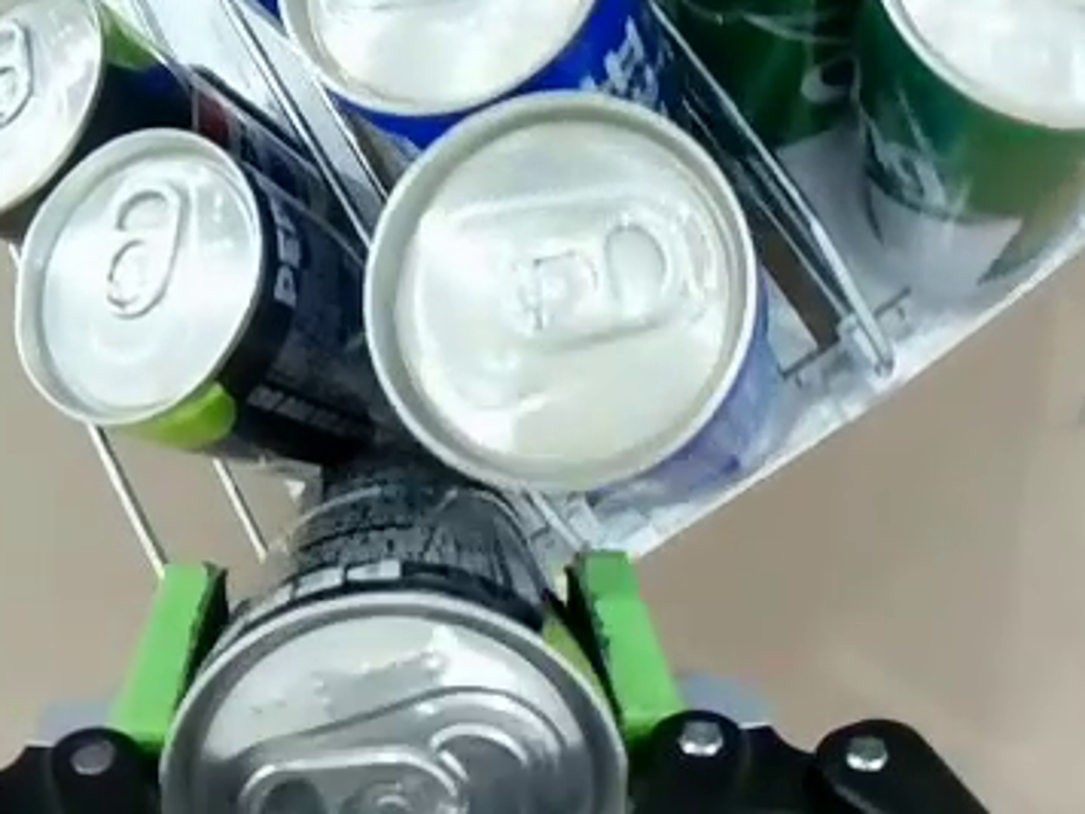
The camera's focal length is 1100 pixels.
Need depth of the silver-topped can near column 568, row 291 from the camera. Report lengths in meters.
0.139 meters

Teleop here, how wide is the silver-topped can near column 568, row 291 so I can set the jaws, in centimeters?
5.2 centimeters

